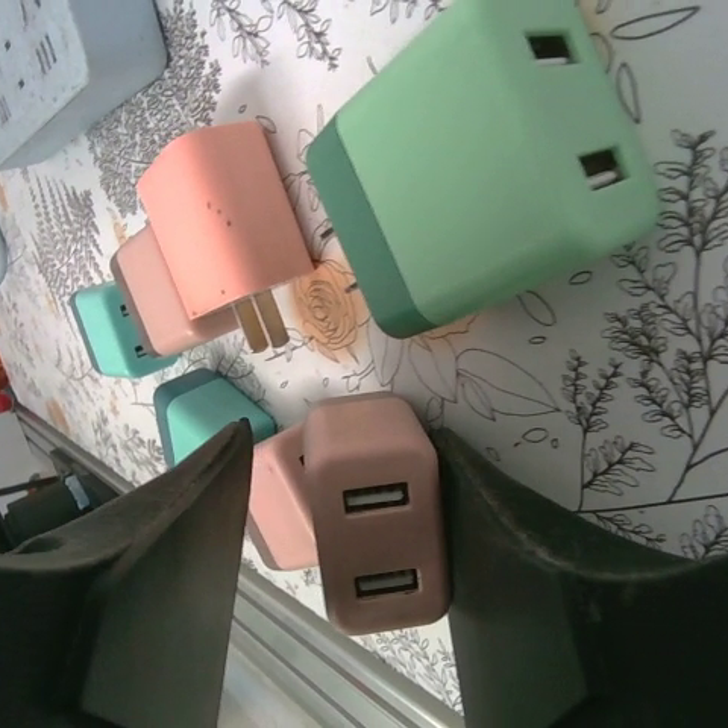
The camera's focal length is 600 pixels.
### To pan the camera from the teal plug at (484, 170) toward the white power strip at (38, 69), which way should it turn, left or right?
left

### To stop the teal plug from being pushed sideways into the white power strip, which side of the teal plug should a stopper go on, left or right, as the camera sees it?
left

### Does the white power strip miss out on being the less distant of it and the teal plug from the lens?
yes

